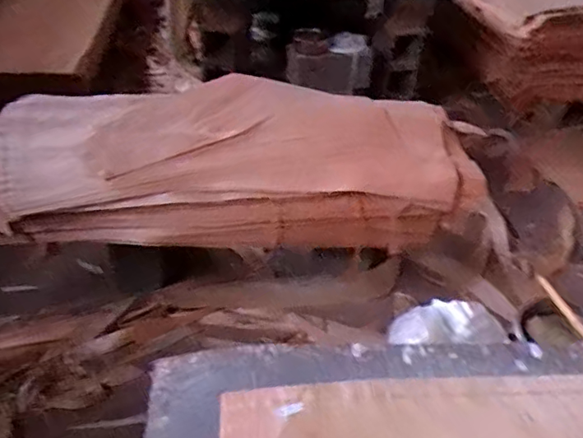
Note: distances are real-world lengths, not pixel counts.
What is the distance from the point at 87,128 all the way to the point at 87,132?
0.095ft

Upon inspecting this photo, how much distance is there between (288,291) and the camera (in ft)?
6.584

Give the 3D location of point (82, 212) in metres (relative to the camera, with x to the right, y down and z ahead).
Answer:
(-0.600, -0.020, 1.501)

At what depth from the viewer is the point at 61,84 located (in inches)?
89.19

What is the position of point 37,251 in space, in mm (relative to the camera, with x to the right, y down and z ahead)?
(-972, 124, 1988)

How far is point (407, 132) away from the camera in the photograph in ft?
5.602

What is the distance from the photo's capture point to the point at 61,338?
5.815 feet

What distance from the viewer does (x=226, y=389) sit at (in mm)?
798

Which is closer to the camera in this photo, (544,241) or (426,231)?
(426,231)

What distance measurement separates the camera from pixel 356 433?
76.9 centimetres

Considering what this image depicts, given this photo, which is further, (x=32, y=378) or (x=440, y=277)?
(x=440, y=277)

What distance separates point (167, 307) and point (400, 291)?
89.0cm

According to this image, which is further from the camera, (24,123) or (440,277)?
(440,277)

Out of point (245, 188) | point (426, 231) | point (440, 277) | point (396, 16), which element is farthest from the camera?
point (396, 16)

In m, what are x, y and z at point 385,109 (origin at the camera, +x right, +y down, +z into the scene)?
(0.311, -0.364, 1.808)

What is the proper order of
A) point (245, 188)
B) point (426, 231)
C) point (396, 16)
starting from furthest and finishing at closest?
point (396, 16) → point (426, 231) → point (245, 188)

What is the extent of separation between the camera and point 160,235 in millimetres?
1607

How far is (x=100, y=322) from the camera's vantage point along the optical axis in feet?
6.048

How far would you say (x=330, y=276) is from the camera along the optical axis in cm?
198.3

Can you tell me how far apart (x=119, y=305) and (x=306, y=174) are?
89.5 centimetres

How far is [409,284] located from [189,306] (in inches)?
32.85

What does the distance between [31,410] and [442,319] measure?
1.281 m

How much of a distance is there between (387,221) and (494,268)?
0.807 meters
